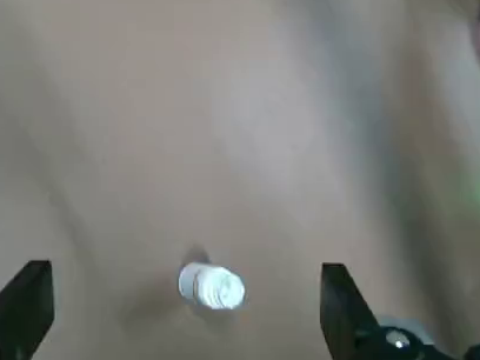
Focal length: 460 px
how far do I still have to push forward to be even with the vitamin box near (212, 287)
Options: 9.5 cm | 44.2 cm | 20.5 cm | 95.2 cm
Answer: 20.5 cm
